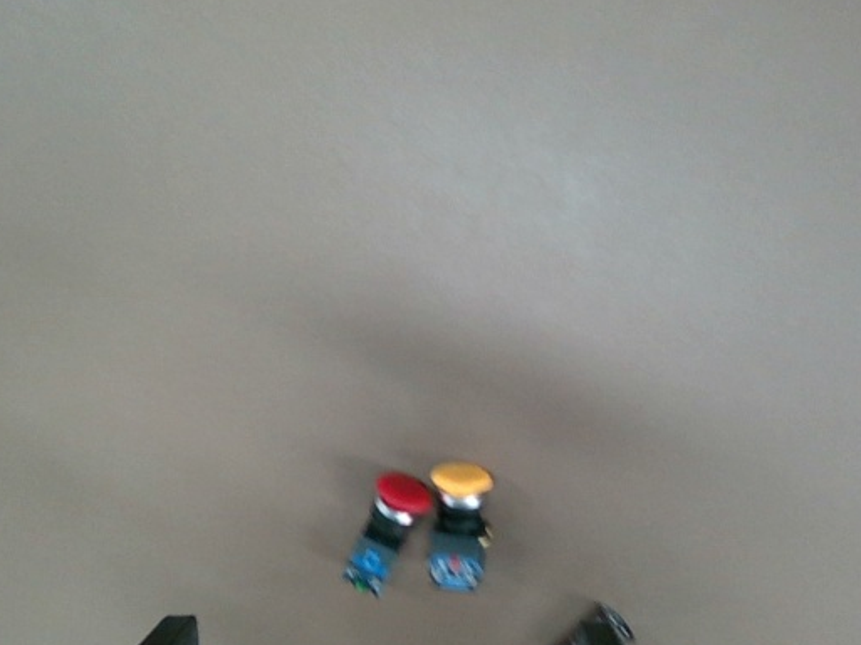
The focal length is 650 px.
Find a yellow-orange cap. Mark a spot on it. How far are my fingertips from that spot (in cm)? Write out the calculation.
Where the fingertips would meet: at (394, 637), depth ≈ 16.4 cm
Yellow-orange cap: at (460, 481), depth ≈ 41.8 cm
Forward = object depth - fingertip depth = 41.8 - 16.4 = 25.4 cm
Right of the fingertips ≈ 2.6 cm
Down from the fingertips ≈ -0.8 cm
Straight-line distance = sqrt(forward^2 + right^2 + down^2) = sqrt(25.4^2 + 2.6^2 + (-0.8)^2) = 25.5 cm
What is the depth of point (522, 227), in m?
0.409
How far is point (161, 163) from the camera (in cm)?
43.1
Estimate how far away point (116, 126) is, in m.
0.430
